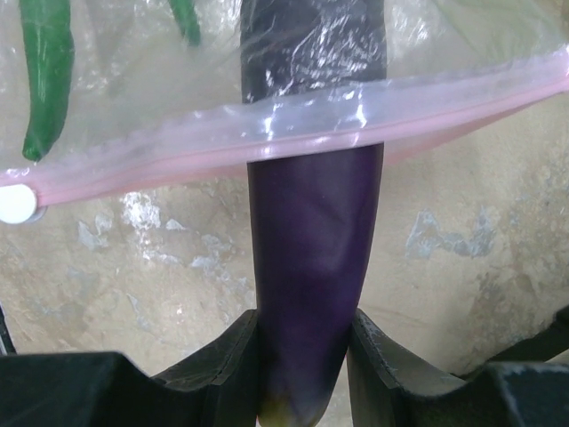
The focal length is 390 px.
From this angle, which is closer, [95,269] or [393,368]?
[393,368]

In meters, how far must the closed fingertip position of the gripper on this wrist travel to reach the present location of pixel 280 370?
0.032

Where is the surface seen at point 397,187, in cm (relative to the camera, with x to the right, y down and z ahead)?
(6.7, -1.6, 22.5)

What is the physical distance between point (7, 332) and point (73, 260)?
0.187 ft

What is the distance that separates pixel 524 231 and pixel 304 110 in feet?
0.667

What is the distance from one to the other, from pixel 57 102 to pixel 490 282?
255 mm

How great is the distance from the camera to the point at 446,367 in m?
0.249

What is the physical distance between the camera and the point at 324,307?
11.0 centimetres

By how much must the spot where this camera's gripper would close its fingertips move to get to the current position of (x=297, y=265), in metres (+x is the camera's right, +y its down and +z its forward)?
(-0.004, -0.023, -0.038)

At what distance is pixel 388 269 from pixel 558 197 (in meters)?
0.119

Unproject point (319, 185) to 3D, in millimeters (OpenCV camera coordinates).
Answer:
(10, -7, 103)

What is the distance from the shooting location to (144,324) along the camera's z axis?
23.0 centimetres

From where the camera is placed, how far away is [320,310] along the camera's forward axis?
0.362ft

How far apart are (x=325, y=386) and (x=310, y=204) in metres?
0.060

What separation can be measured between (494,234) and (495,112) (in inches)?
5.15

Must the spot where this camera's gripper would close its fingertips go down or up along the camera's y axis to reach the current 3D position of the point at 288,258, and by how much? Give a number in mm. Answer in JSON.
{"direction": "up", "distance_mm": 25}

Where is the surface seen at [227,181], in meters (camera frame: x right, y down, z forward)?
(-0.032, -0.018, 0.219)

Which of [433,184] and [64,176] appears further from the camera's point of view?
[433,184]

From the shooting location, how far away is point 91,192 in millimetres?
155

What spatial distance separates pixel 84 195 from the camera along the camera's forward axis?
15.6 cm

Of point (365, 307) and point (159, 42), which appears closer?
point (159, 42)

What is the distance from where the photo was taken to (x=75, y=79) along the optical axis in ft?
0.667

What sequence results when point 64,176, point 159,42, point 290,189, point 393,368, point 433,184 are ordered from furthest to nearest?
point 433,184, point 159,42, point 64,176, point 290,189, point 393,368

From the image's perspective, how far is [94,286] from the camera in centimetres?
22.5

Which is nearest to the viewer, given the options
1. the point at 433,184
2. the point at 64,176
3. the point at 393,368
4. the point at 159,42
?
the point at 393,368

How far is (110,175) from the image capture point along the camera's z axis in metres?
0.145

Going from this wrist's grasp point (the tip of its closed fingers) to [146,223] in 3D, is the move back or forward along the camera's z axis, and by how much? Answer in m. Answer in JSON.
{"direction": "forward", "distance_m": 0.074}
